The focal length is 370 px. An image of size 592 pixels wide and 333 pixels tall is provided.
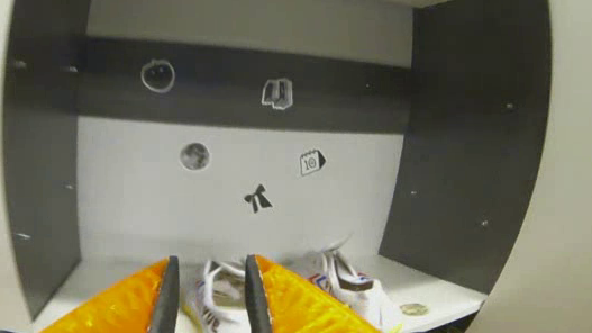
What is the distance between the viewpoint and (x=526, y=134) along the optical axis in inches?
12.58

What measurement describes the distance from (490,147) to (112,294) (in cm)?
39.6

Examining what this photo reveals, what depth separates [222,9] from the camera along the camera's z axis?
1.291 feet

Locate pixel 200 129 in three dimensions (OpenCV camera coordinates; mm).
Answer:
(-119, -51, 434)

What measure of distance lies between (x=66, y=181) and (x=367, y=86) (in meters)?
0.41

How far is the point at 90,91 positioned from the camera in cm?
37.3

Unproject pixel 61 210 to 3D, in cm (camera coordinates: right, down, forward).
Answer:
(-24.2, 6.4, 31.9)

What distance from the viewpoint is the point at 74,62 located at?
0.32 metres

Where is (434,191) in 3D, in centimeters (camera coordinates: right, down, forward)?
(19.1, 4.5, 47.2)

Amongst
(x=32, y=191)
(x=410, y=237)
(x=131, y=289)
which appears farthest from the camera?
(x=410, y=237)

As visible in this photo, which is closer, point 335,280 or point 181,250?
point 335,280

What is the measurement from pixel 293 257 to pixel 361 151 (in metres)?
0.21

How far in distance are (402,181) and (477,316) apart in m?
0.27

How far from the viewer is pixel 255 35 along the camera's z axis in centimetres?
41.8

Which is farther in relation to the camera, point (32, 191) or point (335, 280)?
point (335, 280)

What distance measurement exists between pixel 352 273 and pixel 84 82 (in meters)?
0.39

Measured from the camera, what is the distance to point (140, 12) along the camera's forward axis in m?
0.36

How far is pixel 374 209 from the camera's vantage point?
563 mm

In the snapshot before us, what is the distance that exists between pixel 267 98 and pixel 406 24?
251mm

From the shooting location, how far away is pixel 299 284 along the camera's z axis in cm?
13.6

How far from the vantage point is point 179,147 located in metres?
0.43

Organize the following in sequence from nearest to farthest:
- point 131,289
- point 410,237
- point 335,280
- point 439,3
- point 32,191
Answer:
point 131,289
point 32,191
point 335,280
point 439,3
point 410,237

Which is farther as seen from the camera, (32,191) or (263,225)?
(263,225)
